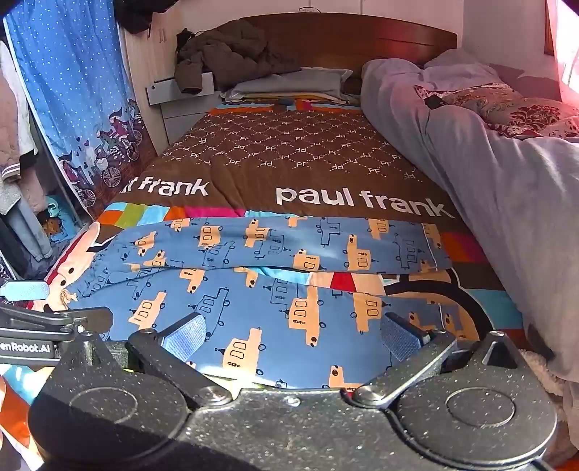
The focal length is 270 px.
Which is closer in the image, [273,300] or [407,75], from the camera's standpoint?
[273,300]

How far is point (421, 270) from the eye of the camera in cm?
43.3

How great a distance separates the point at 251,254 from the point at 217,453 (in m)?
0.424

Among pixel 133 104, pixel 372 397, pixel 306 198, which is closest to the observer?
pixel 372 397

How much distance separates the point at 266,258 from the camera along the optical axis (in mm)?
446

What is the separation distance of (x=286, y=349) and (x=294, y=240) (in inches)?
8.16

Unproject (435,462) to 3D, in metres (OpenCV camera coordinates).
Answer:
(0.026, 0.039, 0.033)

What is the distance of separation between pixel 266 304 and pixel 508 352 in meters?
0.354

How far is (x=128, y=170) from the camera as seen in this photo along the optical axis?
1062mm

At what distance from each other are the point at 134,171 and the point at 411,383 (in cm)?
136.2

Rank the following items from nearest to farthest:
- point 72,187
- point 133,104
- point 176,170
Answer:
point 176,170, point 72,187, point 133,104

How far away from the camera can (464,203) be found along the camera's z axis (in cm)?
47.1

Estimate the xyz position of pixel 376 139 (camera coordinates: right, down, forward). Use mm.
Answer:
(291, -386, 859)

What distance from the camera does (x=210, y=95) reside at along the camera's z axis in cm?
130.2

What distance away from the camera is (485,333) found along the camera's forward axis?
0.331 m

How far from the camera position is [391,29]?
3.984ft

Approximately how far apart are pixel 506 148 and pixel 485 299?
26.6 centimetres

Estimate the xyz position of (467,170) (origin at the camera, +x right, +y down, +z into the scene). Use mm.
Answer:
(346, -157, 440)

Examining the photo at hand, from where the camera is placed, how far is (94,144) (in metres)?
0.847

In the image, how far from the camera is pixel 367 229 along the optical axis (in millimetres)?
513

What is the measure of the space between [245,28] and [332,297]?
5.646 ft

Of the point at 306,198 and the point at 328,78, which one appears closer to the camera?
the point at 306,198

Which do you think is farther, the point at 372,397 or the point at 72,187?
the point at 72,187
